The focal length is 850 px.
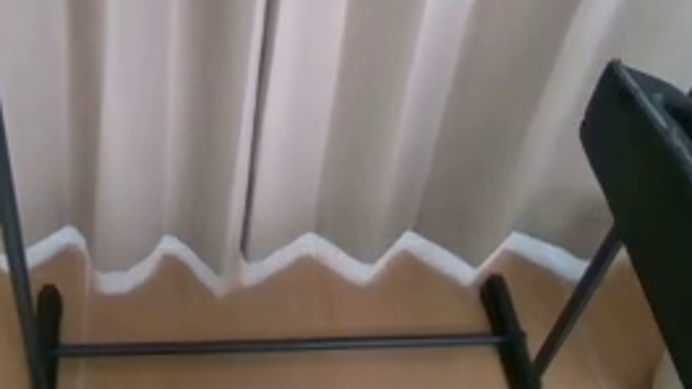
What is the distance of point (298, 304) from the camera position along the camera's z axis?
147.3 cm

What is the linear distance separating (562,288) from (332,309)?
0.415 m

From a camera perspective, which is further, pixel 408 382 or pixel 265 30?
pixel 408 382

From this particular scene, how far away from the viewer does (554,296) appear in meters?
1.573

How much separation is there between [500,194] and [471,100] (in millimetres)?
186

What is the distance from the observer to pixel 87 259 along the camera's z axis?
1403 mm

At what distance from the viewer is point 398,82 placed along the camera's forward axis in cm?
119.4

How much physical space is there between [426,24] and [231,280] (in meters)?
0.580

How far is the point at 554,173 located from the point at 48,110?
0.817 m

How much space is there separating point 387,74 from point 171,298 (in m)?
0.547

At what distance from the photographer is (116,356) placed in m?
1.341

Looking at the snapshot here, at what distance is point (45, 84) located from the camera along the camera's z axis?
1110 millimetres

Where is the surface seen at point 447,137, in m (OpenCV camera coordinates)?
(0.152, -0.093, 1.379)

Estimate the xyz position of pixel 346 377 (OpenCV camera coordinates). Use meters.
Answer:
(-0.008, 0.288, 1.392)

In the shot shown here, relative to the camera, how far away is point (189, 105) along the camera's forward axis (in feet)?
3.950

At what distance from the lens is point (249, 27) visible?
3.412 ft

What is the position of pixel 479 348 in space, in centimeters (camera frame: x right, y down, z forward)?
(20.9, 25.0, 147.1)

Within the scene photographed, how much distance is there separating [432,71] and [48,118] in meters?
0.547

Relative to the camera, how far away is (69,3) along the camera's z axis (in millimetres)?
1010

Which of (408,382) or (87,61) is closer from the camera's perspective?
(87,61)
